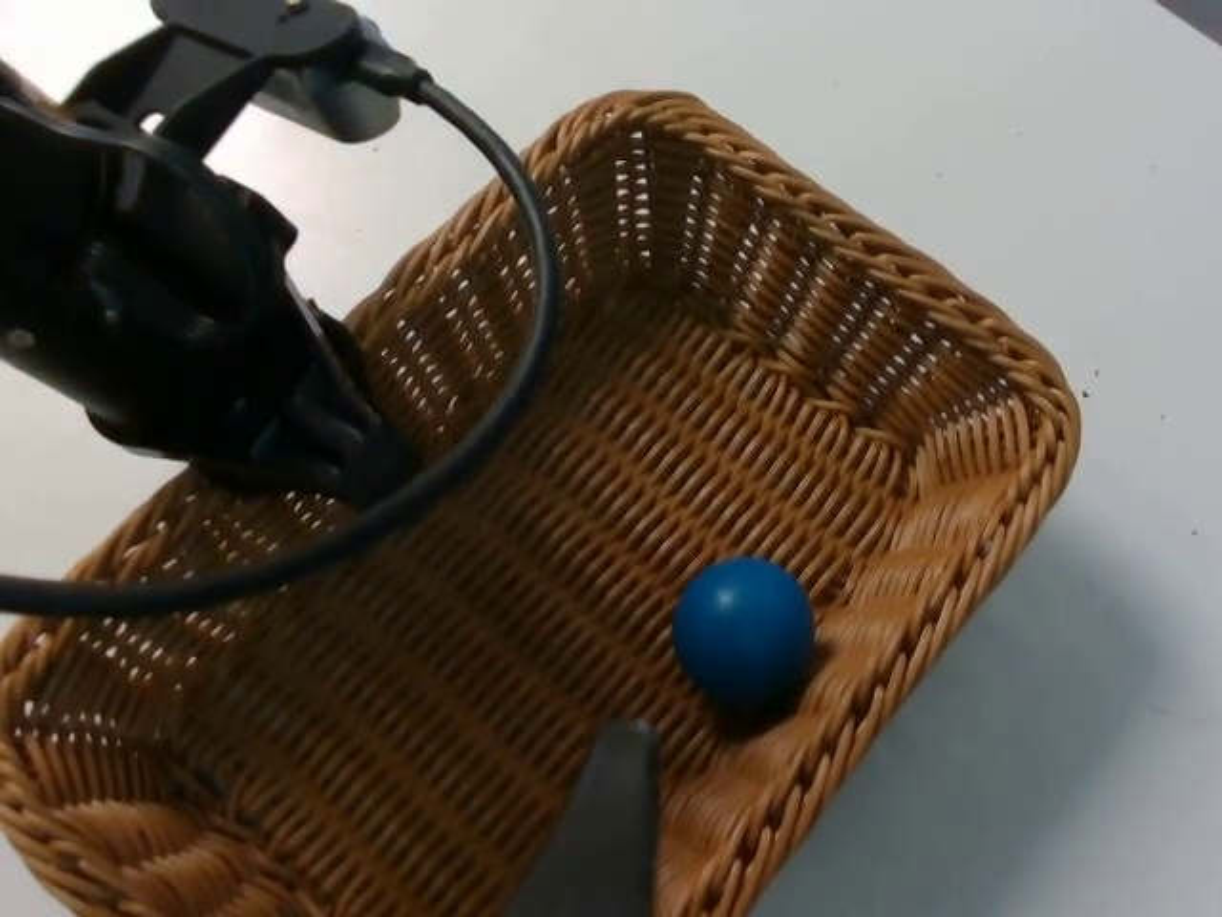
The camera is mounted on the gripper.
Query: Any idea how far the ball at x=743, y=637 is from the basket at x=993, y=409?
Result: ~10.7 centimetres
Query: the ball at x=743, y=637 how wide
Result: ~4.3 centimetres
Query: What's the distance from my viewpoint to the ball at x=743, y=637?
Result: ~33.9 centimetres
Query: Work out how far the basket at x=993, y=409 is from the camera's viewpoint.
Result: ~36.2 centimetres
